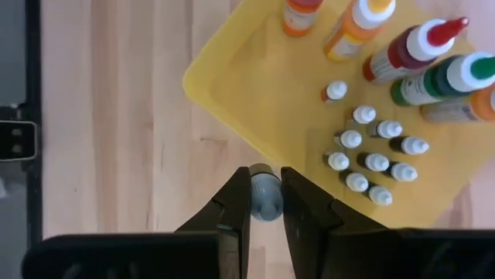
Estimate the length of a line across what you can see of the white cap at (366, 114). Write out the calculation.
Real size ≈ 2.1 cm
Endpoints: (353, 114), (376, 114)
Apparent size = 376 - 353 = 23 px
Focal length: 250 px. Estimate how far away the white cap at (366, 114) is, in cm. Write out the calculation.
Depth = focal length · real size / apparent size = 250 · 2.1 / 23 = 22.8 cm
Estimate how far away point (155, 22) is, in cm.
29.4
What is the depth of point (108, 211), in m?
0.302
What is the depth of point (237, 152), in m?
0.292
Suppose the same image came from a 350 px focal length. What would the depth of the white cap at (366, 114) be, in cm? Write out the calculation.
Depth = focal length · real size / apparent size = 350 · 2.1 / 23 = 32.0 cm
